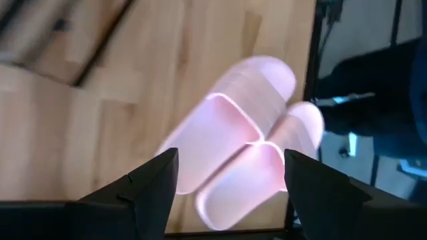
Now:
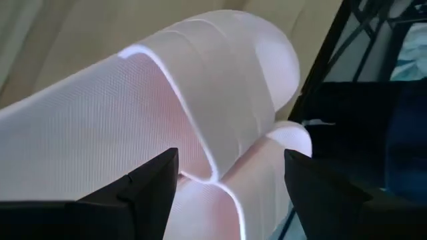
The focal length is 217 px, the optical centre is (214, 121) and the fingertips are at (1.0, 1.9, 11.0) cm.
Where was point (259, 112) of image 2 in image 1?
[277, 102]
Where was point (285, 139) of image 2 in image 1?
[300, 112]
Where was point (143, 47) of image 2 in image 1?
[217, 93]
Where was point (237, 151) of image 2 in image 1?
[269, 124]
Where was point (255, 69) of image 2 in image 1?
[268, 83]
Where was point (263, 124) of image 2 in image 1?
[280, 109]
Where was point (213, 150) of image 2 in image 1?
[260, 125]
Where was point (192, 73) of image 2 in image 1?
[242, 98]
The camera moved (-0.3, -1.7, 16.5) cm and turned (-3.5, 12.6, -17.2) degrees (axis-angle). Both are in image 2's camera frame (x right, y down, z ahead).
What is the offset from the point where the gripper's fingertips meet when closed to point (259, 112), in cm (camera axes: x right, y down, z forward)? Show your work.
In image 1: (277, 102)
Lens distortion: small
Corrected for the turn = (277, 102) rotated by (3.5, -12.6, 17.2) degrees = (233, 102)
Shift in x = 233 - 259 = -26 px
Pixels from centre = 233 - 214 = 19 px
Depth = (focal length * move right - pixels from centre * move ahead) / shift = (217 * (-0.3) - 19 * 16.5) / (-26) = (-65.1 - 313.5) / (-26) = -378.6 / (-26) = 14.6 cm
Right of the camera = (x - centre x) * depth / focal length = (259 - 214) * 14.6 / 217 = 3.0 cm
Down from the camera = (y - centre y) * depth / focal length = (112 - 121) * 14.6 / 217 = -0.6 cm
From the fingertips = (right, down, depth) - fingertips = (3.0, -0.6, 14.6) - (1.0, 1.9, 11.0) = (2.0, -2.5, 3.6) cm
Would the fingertips close on that exact spot? no
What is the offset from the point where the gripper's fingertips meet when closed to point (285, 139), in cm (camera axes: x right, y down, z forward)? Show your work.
In image 1: (300, 112)
Lens distortion: small
Corrected for the turn = (300, 112) rotated by (3.5, -12.6, 17.2) degrees = (250, 117)
Shift in x = 250 - 285 = -35 px
Pixels from centre = 250 - 214 = 36 px
Depth = (focal length * move right - pixels from centre * move ahead) / shift = (217 * (-0.3) - 36 * 16.5) / (-35) = (-65.1 - 594) / (-35) = -659.1 / (-35) = 18.8 cm
Right of the camera = (x - centre x) * depth / focal length = (285 - 214) * 18.8 / 217 = 6.2 cm
Down from the camera = (y - centre y) * depth / focal length = (139 - 121) * 18.8 / 217 = 1.6 cm
From the fingertips = (right, down, depth) - fingertips = (6.2, 1.6, 18.8) - (1.0, 1.9, 11.0) = (5.2, -0.3, 7.8) cm
Would the fingertips close on that exact spot? no
